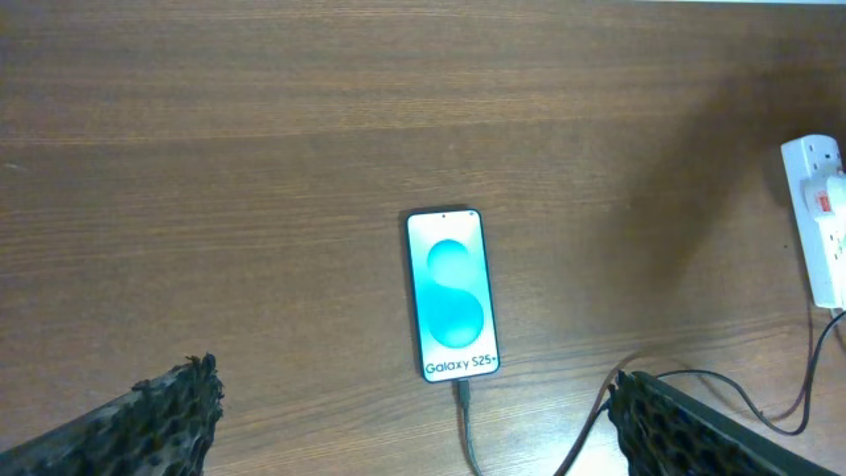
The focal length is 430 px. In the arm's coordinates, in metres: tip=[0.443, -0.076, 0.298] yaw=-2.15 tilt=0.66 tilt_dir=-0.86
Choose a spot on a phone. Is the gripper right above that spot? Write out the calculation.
Phone: at (451, 283)
Going straight down, the gripper lands at: (351, 333)
Error right in the picture ≈ 0.091 m
Error up in the picture ≈ 0.047 m
Picture right, in the arm's axes = (cos(yaw), sin(yaw)) = (cos(-2.15), sin(-2.15)) = (-0.547, -0.837)
Picture up, in the arm's axes = (-sin(yaw), cos(yaw)) = (0.837, -0.547)
Move = error right × picture right + error up × picture up = 0.091 × (-0.547, -0.837) + 0.047 × (0.837, -0.547) = (-0.010, -0.102) m
New position = tip + move = (0.443, -0.076) + (-0.010, -0.102) = (0.433, -0.178) m
Length of the move = √((-0.010)² + (-0.102)²) = 0.102 m
Lined up (within 0.02 m)? 0.102 ≥ 0.02, so no
